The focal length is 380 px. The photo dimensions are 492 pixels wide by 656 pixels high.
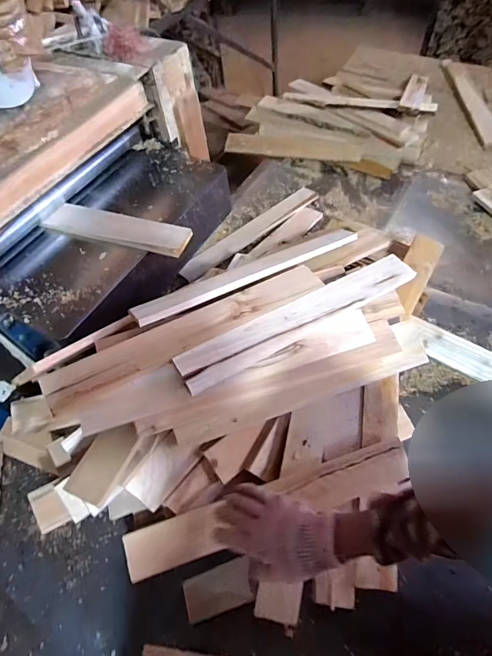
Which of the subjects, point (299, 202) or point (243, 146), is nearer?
point (299, 202)

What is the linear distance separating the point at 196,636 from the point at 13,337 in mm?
611

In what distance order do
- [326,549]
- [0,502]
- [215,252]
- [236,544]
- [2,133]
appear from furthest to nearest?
[215,252] → [0,502] → [2,133] → [236,544] → [326,549]

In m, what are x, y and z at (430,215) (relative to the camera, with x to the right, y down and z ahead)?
(0.534, -0.325, 1.098)

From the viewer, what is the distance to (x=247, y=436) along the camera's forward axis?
26.44 inches

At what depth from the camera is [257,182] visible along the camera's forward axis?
4.022ft

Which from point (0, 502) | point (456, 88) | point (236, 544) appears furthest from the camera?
point (456, 88)

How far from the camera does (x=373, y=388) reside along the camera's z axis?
0.71 metres

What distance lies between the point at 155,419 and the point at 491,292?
0.86 m

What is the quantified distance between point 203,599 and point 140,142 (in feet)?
3.23

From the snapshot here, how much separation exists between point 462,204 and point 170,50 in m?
0.88

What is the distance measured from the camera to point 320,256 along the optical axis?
2.649ft

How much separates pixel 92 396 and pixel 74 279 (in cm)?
27.1

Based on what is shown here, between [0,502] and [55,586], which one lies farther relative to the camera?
[0,502]

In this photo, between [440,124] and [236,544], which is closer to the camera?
[236,544]

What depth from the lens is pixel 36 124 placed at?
0.67m

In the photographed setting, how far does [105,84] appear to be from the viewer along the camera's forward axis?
74.7 cm

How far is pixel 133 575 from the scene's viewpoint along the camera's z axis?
57.7cm

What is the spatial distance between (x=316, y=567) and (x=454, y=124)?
54.74 inches

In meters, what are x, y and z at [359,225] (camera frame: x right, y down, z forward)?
(0.309, -0.279, 1.035)

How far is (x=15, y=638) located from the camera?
631mm

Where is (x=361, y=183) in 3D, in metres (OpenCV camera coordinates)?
(0.364, -0.455, 1.191)

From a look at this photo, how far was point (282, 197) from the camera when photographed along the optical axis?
3.906 ft
